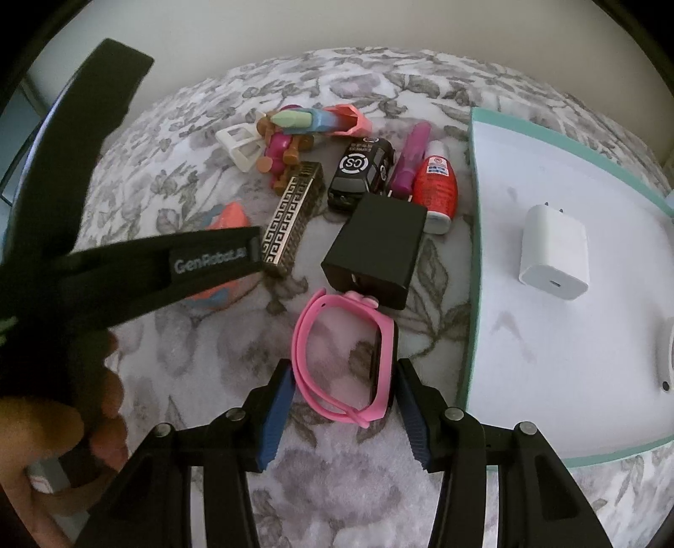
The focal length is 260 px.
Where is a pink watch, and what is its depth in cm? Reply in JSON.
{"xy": [352, 301], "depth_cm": 12.6}
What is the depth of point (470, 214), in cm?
14.7
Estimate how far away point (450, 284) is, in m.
0.136
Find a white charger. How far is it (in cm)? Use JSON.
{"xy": [553, 265], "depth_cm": 9.7}
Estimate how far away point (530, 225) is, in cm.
11.4
